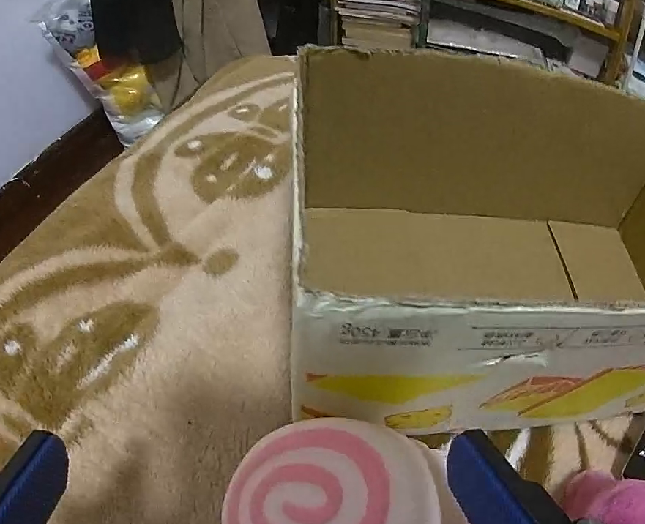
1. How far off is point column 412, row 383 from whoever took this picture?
14.0 centimeters
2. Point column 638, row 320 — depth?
11.2 centimeters
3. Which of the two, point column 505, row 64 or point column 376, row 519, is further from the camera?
point column 505, row 64
